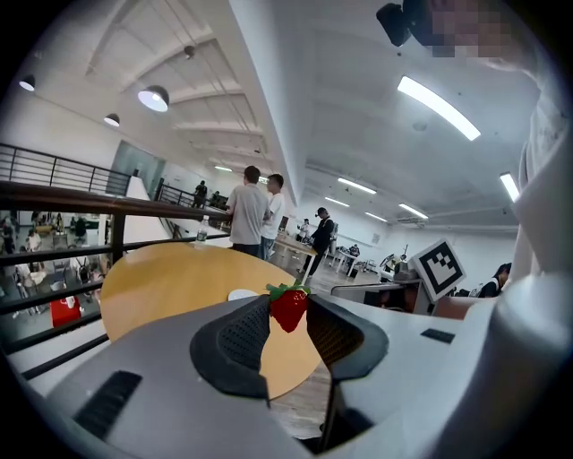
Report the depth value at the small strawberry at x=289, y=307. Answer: About 10 centimeters
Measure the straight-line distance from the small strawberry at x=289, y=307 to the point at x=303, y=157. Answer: About 437 centimeters
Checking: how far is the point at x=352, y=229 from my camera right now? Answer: About 616 centimeters
